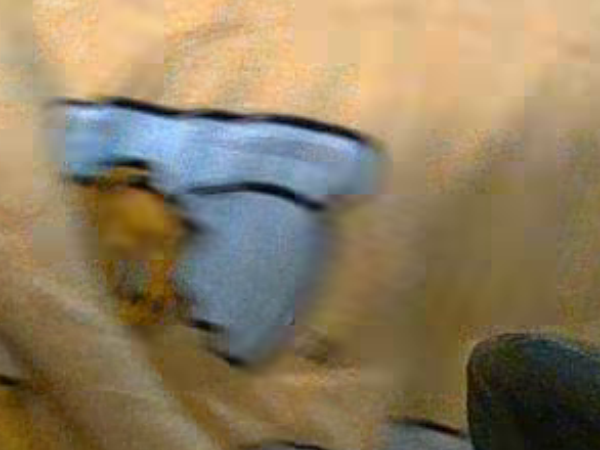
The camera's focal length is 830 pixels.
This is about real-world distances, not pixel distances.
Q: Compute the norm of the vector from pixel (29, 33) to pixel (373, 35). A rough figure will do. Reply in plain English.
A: A straight line from pixel (29, 33) to pixel (373, 35) would be 20 cm long.
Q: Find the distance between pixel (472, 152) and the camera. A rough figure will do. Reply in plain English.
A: The camera sees pixel (472, 152) at a depth of 48 cm.
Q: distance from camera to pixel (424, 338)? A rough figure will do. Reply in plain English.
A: Pixel (424, 338) appears at a camera distance of 50 cm.
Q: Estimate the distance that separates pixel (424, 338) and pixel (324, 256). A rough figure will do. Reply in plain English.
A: The Euclidean distance from pixel (424, 338) to pixel (324, 256) measures 8 cm.
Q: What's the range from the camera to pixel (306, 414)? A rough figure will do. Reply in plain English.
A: From the lens, pixel (306, 414) is about 50 cm away.
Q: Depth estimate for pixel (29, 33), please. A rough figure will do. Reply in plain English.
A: In camera coordinates, pixel (29, 33) has a depth of 45 cm.
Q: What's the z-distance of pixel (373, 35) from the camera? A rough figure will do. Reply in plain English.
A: The depth of pixel (373, 35) is 50 cm.
